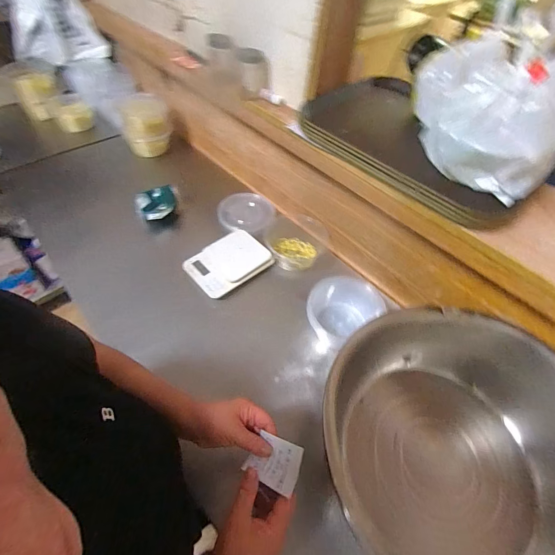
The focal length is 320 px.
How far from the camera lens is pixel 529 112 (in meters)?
0.48

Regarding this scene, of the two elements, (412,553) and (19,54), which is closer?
(412,553)

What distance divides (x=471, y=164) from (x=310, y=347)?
46.7 centimetres

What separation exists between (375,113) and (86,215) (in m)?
1.14

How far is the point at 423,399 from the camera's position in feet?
2.15

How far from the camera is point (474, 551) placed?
0.51m

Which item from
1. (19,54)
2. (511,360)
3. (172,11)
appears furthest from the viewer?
(19,54)

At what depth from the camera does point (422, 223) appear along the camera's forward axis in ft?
1.91

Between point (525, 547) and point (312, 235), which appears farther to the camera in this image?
point (312, 235)

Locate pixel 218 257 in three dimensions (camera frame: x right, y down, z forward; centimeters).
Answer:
(-15.2, -5.2, 81.6)

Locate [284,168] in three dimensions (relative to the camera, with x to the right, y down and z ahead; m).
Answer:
(0.018, -0.303, 0.876)

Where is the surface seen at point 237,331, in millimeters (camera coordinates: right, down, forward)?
(-98, 131, 764)

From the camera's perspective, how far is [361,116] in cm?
71.9

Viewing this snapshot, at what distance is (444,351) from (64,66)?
163.4 centimetres

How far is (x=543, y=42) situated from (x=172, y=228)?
2.835 feet

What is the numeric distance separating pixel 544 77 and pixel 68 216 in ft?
4.77

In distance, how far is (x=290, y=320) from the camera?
771mm

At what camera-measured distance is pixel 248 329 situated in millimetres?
767

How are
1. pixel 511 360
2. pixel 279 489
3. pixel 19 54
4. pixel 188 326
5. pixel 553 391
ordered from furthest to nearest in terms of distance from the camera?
pixel 19 54 → pixel 188 326 → pixel 511 360 → pixel 553 391 → pixel 279 489

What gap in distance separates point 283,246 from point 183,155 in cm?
62.5

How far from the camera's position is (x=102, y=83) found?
3.967 ft

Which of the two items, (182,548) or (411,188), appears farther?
(411,188)

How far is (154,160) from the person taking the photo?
4.055 ft
